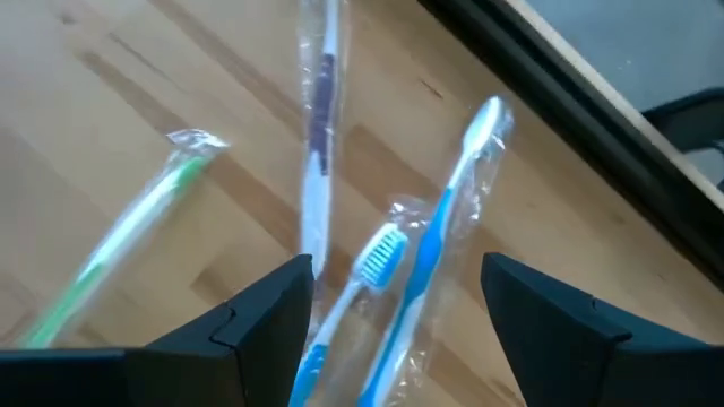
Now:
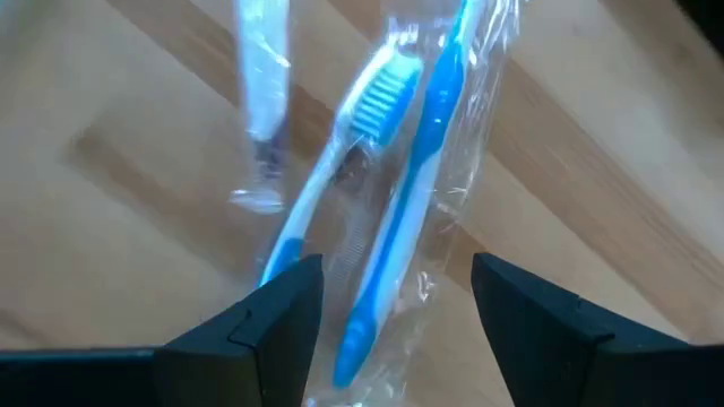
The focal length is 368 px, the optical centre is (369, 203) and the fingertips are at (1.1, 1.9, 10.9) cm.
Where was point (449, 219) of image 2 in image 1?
[430, 334]
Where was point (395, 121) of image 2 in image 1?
[389, 272]
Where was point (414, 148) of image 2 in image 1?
[407, 289]
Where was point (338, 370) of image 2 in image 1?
out of view
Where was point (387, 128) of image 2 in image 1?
[383, 277]
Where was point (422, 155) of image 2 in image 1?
[413, 293]
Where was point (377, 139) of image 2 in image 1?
[375, 284]
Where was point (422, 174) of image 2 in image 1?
[413, 306]
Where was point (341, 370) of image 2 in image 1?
out of view
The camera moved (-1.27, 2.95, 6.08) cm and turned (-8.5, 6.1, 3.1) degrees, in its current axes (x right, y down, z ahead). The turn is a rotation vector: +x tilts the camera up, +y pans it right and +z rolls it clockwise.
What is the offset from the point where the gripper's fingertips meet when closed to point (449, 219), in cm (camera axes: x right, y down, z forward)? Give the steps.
In image 1: (430, 334)
Lens distortion: small
Corrected for the turn = (430, 334) rotated by (8.5, -6.1, -3.1) degrees = (394, 272)
Disparity in x = 394 − 449 = -55 px
Pixels from centre = 394 − 369 = 25 px
Depth = (focal length × move right − pixels from centre × move ahead) ÷ disparity = (368 × (-1.27) − 25 × 6.08) ÷ (-55) = (-467.36 − 152) ÷ (-55) = -619.36 ÷ (-55) = 11.3 cm
Right of the camera = (x − centre x) × depth ÷ focal length = (449 − 369) × 11.3 ÷ 368 = 2.5 cm
Down from the camera = (y − centre y) × depth ÷ focal length = (219 − 203) × 11.3 ÷ 368 = 0.5 cm
Offset = (right, down, depth) − fingertips = (2.5, 0.5, 11.3) − (1.1, 1.9, 10.9) = (1.4, -1.4, 0.4) cm
Between the fingers? maybe
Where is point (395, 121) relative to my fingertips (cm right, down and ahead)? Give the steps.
In image 1: (389, 272)
Lens distortion: small
Corrected for the turn = (389, 272) rotated by (8.5, -6.1, -3.1) degrees = (352, 216)
Disparity in y = 216 − 121 = 95 px
Pixels from centre = 216 − 203 = 13 px
Depth = (focal length × move down − pixels from centre × move ahead) ÷ disparity = (368 × 2.95 − 13 × 6.08) ÷ 95 = (1085.6 − 79.04) ÷ 95 = 1006.56 ÷ 95 = 10.6 cm
Right of the camera = (x − centre x) × depth ÷ focal length = (395 − 369) × 10.6 ÷ 368 = 0.7 cm
Down from the camera = (y − centre y) × depth ÷ focal length = (121 − 203) × 10.6 ÷ 368 = -2.4 cm
Offset = (right, down, depth) − fingertips = (0.7, -2.4, 10.6) − (1.1, 1.9, 10.9) = (-0.4, -4.3, -0.3) cm
Between the fingers? no
